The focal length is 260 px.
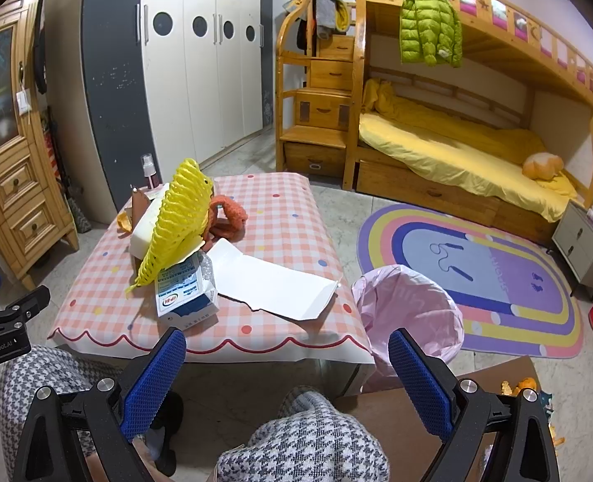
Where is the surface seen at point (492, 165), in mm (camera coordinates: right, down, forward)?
(1331, -538, 1302)

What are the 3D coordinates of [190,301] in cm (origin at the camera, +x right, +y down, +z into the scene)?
(-11.2, 6.3, 25.0)

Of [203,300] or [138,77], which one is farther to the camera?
[138,77]

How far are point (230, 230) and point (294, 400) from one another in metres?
0.289

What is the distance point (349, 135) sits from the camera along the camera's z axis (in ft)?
4.326

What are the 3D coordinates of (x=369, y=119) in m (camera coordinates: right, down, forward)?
(0.471, -0.785, 1.471)

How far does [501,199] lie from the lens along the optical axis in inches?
45.69

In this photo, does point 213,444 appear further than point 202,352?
Yes

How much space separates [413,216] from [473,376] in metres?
1.090

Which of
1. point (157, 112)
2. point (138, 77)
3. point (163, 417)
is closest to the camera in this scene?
point (163, 417)

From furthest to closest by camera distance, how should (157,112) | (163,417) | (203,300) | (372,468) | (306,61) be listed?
(306,61) → (157,112) → (163,417) → (203,300) → (372,468)

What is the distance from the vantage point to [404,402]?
310 mm

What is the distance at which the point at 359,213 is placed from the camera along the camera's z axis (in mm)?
1310

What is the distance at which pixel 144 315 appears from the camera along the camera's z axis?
282 mm

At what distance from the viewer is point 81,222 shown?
112.6 centimetres

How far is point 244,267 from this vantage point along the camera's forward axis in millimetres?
360

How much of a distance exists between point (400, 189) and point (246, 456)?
147.2 centimetres

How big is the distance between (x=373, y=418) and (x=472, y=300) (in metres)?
0.815

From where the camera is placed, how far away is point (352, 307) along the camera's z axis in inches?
13.23

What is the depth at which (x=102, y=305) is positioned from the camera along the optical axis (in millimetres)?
287

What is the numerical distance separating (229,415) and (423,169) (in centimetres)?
140.8

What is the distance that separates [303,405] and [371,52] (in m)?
2.873

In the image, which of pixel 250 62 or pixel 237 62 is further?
pixel 250 62
